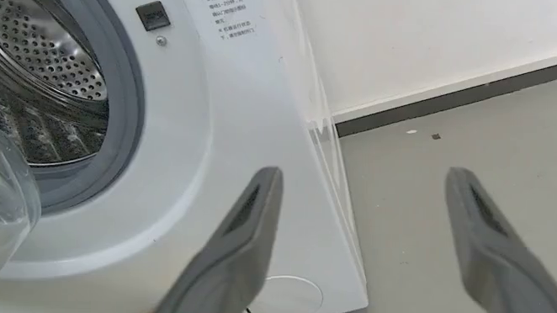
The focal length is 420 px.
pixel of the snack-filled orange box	no snack-filled orange box in view
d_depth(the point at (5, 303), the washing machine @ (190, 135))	13 cm
